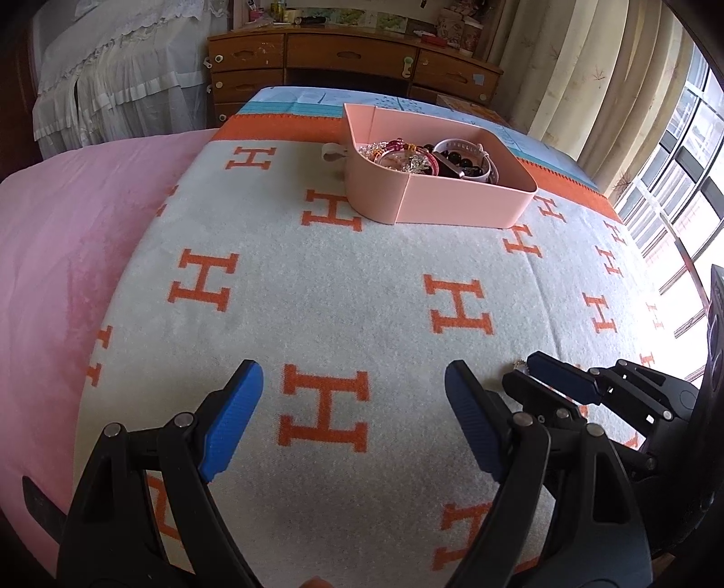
Question: Please tell me the depth of the surface at column 265, row 416 as seen from the camera.
(A) 6.8 centimeters
(B) 12.9 centimeters
(C) 1.9 centimeters
(D) 3.5 centimeters
Answer: B

Question: Which one is deeper in the image, the surface at column 426, row 73 or the surface at column 548, row 477?
(A) the surface at column 548, row 477
(B) the surface at column 426, row 73
Answer: B

Question: How far is the surface at column 298, row 473 from me, looking through this camera?
(A) 16.7 centimeters
(B) 24.3 centimeters
(C) 11.4 centimeters
Answer: C

Question: In this photo, does the surface at column 341, row 498 lie less than 9 centimeters from the point the shot was taken from?
(A) No
(B) Yes
Answer: A

Question: From the camera, how far is the surface at column 392, row 372?
(A) 15.0 centimeters
(B) 7.7 centimeters
Answer: A

Question: The surface at column 408, row 516 — depth?
(A) 100.0 centimeters
(B) 10.5 centimeters
(C) 47.2 centimeters
(D) 22.3 centimeters
Answer: B

Question: Q: distance between the surface at column 408, row 516 and the surface at column 298, row 473?
(A) 6.3 centimeters
(B) 3.3 centimeters
(C) 1.7 centimeters
(D) 12.1 centimeters
Answer: A

